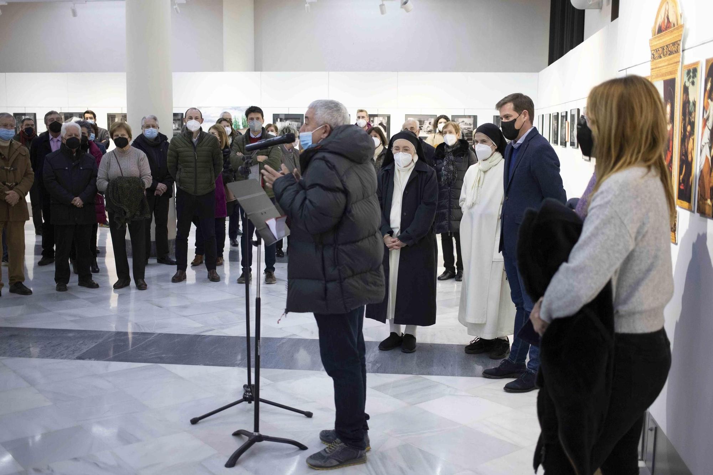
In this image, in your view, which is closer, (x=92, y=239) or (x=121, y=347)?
(x=121, y=347)

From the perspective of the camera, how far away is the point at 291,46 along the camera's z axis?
58.4 feet

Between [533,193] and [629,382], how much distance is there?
8.08ft

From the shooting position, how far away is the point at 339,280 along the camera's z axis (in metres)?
3.40

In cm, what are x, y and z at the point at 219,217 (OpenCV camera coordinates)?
(-185, -27, 935)

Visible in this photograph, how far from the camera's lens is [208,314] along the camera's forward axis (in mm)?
6973

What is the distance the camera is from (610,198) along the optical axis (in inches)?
86.8

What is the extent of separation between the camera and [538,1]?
56.1ft

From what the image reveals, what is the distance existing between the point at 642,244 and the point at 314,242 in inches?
64.5

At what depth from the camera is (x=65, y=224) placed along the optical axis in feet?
25.8

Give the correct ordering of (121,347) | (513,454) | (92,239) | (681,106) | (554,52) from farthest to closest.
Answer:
(554,52) > (92,239) > (121,347) > (513,454) > (681,106)

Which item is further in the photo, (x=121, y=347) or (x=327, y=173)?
(x=121, y=347)

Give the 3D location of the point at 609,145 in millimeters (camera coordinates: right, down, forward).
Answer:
(838, -305, 2287)

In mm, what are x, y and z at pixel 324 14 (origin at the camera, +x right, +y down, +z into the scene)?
(-806, -5710, 17609)

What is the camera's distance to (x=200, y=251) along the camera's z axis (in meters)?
9.74

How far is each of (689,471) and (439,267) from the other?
22.9 ft

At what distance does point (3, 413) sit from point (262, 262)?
596cm

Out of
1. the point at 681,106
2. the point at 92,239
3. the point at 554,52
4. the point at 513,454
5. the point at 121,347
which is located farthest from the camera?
the point at 554,52

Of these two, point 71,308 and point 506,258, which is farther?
point 71,308

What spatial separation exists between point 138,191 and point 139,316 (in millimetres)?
1723

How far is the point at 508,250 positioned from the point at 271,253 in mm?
4320

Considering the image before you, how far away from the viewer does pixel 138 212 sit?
7.98 meters

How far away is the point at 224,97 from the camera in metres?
15.7
